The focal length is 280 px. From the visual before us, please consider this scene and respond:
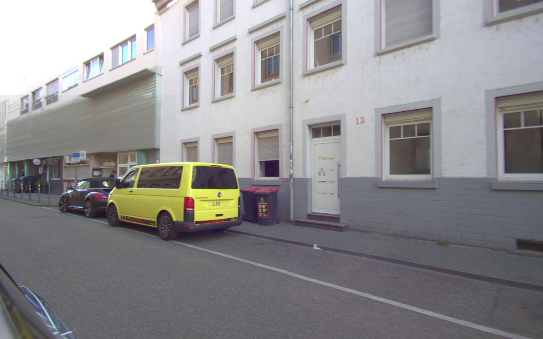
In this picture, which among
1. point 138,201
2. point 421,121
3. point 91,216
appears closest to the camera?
point 421,121

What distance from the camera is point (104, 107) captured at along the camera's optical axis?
1675 centimetres

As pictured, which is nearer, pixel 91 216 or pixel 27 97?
pixel 91 216

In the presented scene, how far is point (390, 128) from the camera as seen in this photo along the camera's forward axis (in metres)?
7.02

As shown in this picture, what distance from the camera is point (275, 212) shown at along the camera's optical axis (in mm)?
8491

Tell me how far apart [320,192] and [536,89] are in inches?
197

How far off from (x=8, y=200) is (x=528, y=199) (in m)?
25.1

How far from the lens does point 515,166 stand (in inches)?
216

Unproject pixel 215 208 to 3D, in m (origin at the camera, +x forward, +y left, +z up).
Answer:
(6.83, 1.25, -0.94)

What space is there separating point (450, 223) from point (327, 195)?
10.1 ft

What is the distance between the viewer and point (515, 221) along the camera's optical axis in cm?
521

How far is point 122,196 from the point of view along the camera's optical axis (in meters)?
8.25

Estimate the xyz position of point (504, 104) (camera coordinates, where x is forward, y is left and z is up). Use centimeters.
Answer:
(551, -464, 123)

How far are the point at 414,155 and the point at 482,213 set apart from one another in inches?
148

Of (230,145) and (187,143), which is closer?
(230,145)

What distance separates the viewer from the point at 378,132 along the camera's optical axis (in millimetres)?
6955

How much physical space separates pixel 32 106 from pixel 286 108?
92.8 ft

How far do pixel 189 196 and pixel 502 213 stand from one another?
635cm

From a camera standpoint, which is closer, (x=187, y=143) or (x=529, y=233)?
(x=529, y=233)

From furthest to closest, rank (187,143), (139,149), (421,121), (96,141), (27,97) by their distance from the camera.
(27,97) → (96,141) → (139,149) → (187,143) → (421,121)

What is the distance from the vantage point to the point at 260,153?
32.1 ft

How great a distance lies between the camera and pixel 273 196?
8394 mm

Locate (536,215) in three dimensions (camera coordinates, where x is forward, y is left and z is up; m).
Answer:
(5.06, -4.82, -0.81)
